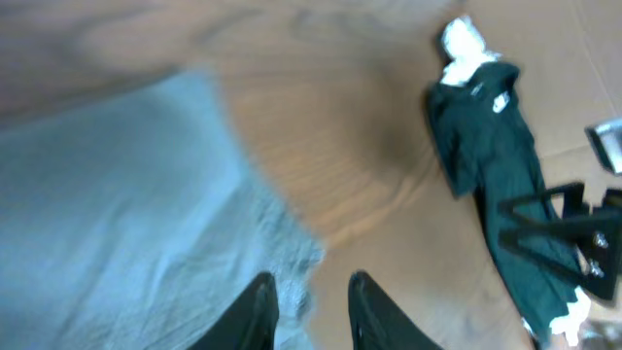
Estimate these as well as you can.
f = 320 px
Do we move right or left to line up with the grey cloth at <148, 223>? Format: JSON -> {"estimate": "left"}
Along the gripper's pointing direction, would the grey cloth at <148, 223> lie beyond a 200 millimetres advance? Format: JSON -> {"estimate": false}
